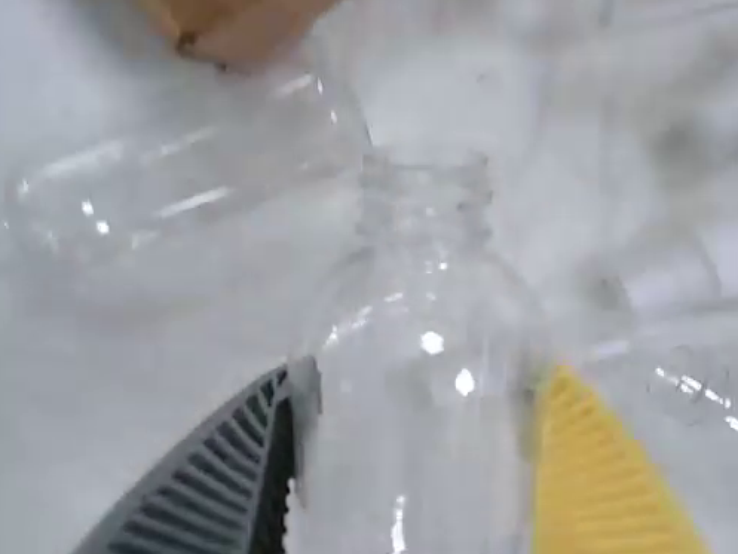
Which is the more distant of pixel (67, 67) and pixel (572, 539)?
Pixel (67, 67)

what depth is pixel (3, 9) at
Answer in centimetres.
22.0 centimetres

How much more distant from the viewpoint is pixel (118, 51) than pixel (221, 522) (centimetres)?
12.6 centimetres

